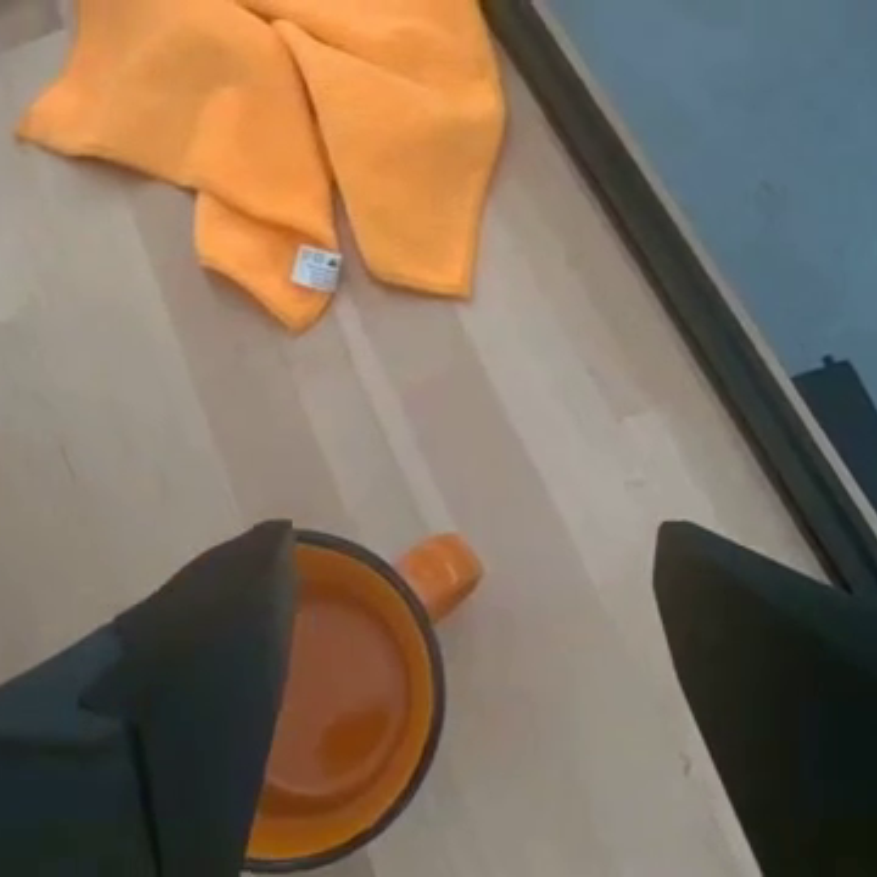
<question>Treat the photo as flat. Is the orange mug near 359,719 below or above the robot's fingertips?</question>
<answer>Below</answer>
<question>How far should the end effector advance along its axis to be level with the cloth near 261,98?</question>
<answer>~383 millimeters</answer>
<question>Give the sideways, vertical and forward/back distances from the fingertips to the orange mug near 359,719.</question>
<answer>24 millimeters to the left; 178 millimeters down; 180 millimeters forward</answer>
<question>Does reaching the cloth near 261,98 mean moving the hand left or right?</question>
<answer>Left</answer>
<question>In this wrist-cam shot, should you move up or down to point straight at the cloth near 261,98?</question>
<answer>Up</answer>
